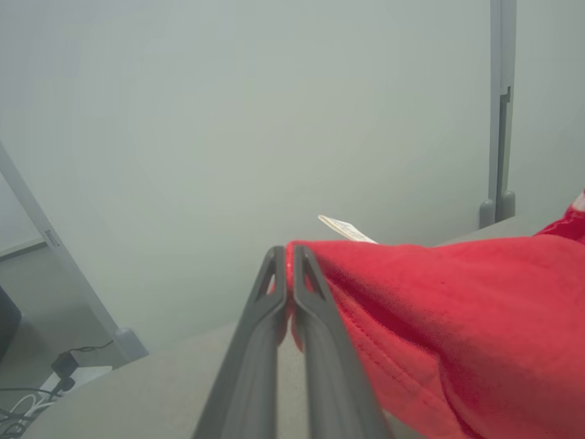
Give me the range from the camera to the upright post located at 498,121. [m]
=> 0.676
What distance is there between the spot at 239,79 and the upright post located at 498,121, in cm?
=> 59.1
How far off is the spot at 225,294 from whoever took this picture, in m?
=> 0.673
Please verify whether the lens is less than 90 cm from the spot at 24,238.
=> no
